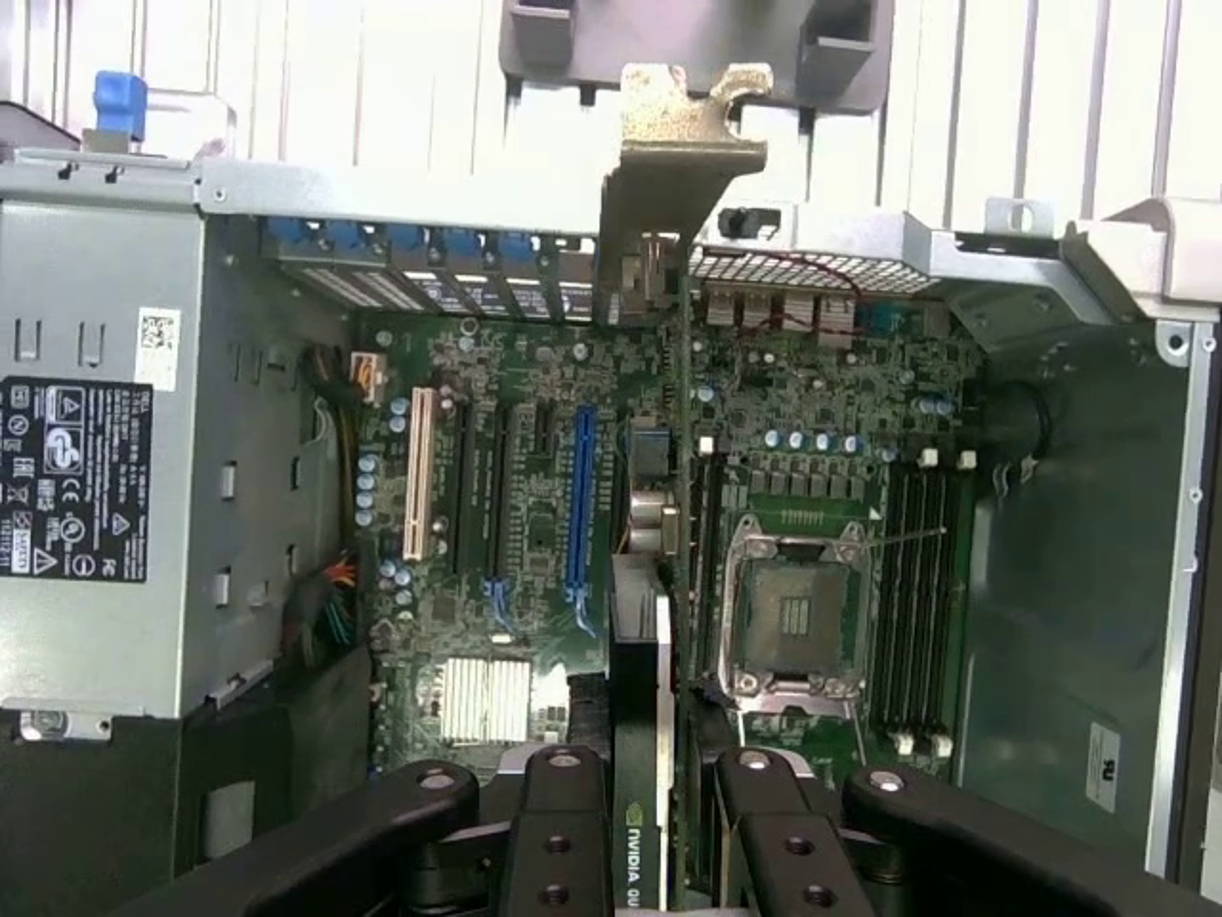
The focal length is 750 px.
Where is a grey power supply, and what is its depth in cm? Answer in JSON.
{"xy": [115, 461], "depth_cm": 23.7}
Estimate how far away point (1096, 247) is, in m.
0.244
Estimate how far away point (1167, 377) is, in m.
0.255
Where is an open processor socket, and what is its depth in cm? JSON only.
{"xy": [793, 619], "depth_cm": 39.1}
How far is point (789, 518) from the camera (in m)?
0.390
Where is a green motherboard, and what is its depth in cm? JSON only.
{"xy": [802, 423], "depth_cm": 39.0}
